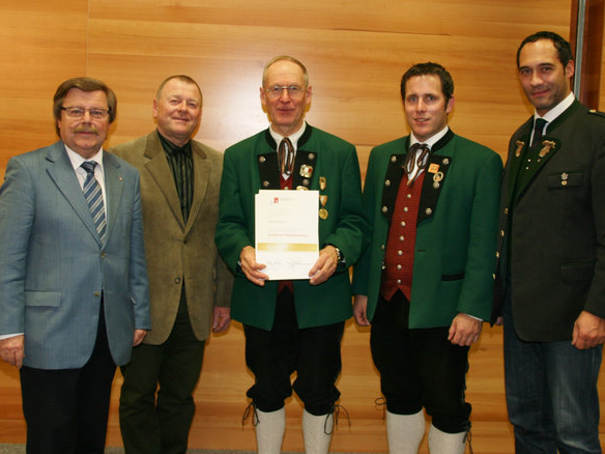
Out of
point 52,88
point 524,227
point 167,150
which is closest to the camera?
point 524,227

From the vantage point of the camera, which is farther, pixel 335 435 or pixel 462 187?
pixel 335 435

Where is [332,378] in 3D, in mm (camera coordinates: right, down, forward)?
(137, 700, 2321)

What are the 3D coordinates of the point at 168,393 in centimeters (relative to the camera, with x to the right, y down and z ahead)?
(-69, 85, 259)

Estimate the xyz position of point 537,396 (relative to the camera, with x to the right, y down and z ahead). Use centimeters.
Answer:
(101, 73, 216)

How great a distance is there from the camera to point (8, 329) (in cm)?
183

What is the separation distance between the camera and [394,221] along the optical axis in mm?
2235

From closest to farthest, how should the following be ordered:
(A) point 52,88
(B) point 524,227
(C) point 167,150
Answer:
1. (B) point 524,227
2. (C) point 167,150
3. (A) point 52,88

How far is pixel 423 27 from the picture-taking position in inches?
128

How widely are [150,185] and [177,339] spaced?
30.6 inches

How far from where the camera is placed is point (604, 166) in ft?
6.17

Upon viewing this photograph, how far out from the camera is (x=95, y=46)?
320 cm

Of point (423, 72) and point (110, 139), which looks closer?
point (423, 72)

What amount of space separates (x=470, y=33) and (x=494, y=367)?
7.27ft

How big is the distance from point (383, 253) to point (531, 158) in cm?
73

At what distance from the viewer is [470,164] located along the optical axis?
217 cm

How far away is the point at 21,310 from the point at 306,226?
1.14m

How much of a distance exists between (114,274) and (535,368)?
5.96ft

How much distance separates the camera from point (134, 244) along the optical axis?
2.24 meters

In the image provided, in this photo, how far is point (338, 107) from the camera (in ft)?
10.8

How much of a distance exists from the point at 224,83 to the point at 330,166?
4.40 ft

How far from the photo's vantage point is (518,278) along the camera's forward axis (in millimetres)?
2052
